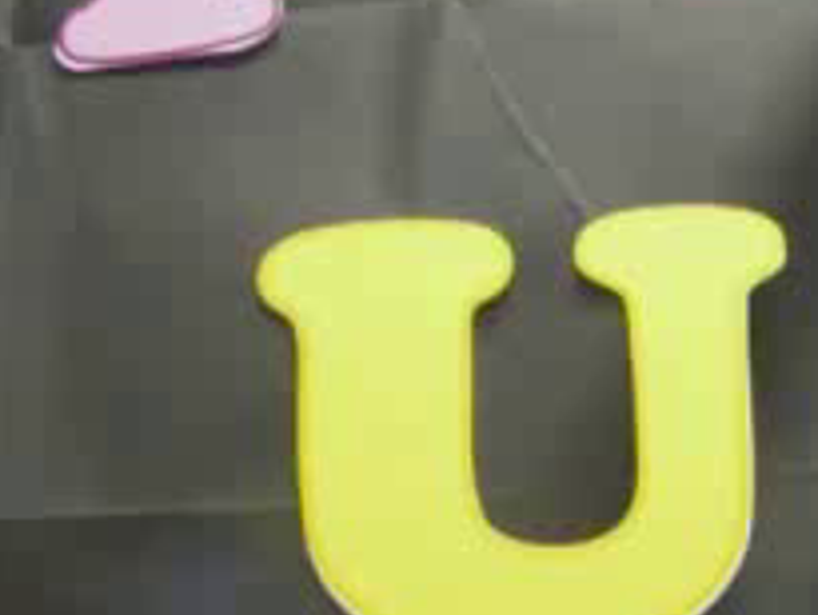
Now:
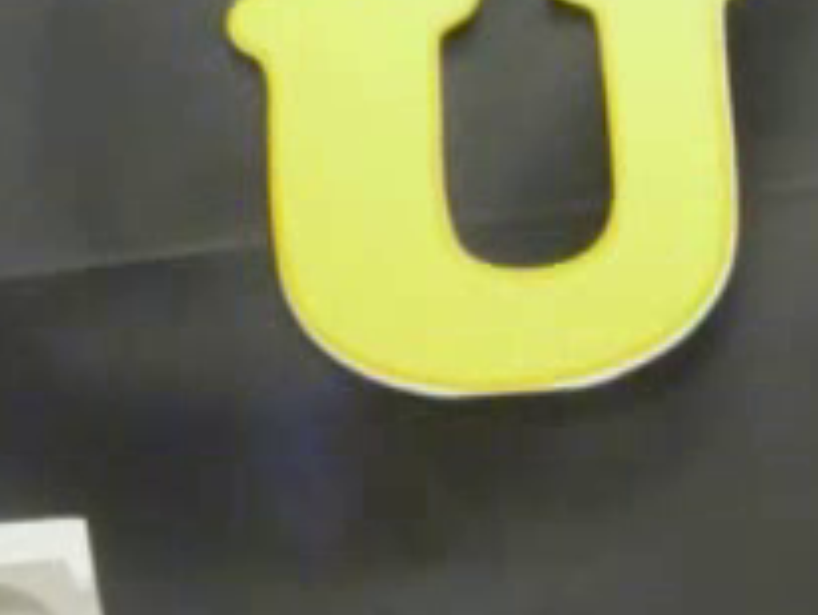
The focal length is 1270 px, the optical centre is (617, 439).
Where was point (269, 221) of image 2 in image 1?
[296, 485]
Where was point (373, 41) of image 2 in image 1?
[406, 310]
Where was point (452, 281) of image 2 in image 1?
[478, 555]
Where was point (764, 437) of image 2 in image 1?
out of view
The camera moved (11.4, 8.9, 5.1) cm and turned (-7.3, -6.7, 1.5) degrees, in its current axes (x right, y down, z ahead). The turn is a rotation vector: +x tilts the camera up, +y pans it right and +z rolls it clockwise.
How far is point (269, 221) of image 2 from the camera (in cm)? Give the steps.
In image 1: (296, 485)
Lens distortion: too large to triangulate
Depth ≈ 82.6 cm
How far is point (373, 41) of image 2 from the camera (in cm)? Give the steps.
In image 1: (406, 310)
Lens distortion: too large to triangulate
Depth ≈ 80.9 cm
